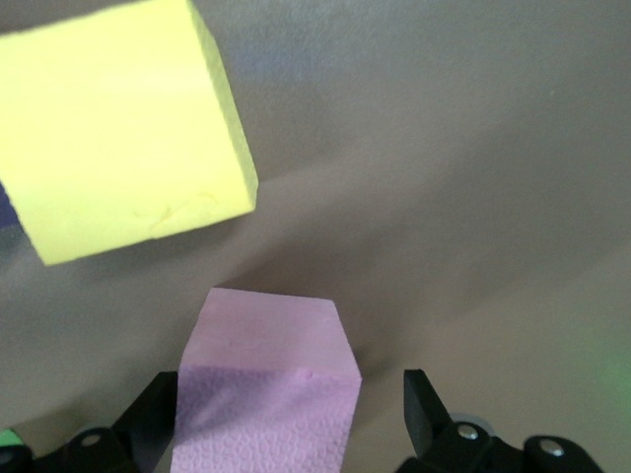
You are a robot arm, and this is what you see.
- Tell me the distance from the viewpoint to the spot at (601, 321). In cm, please. Tell me briefly.
- 21.2 cm.
- i need the depth for the spot at (107, 403)
In cm, please. Tell me briefly.
- The camera is 18.5 cm from the spot at (107, 403).
- Give the pixel coordinates of a yellow cube.
- (123, 128)
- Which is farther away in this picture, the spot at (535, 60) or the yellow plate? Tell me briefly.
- There isn't a yellow plate in this view.
- Does this frame include the pink cube? Answer yes or no.
- yes
